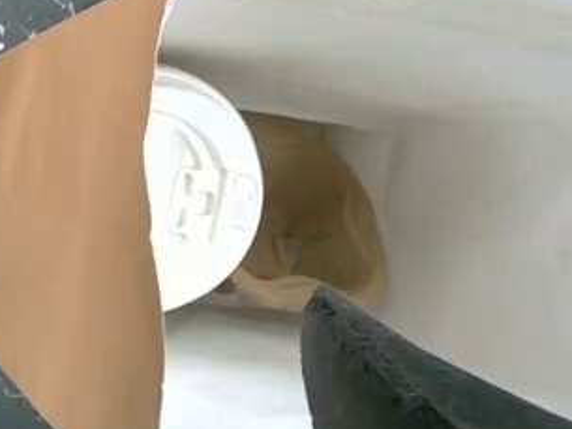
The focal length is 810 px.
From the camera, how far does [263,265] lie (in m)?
0.448

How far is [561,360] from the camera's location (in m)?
0.324

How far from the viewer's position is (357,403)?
0.111 m

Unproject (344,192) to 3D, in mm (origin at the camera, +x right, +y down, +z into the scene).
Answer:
(30, -12, 450)

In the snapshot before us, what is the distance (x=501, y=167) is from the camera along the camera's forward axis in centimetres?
34.8

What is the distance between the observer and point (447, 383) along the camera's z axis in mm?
99

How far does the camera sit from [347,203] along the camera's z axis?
1.471 ft

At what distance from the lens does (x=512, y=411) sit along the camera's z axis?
9.2 centimetres

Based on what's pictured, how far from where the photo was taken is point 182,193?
0.920 feet

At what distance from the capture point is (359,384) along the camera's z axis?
0.364 feet

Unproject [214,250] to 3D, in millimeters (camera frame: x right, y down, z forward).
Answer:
(-26, 13, 290)

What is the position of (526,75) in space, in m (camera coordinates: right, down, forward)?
(0.078, -0.046, 0.282)
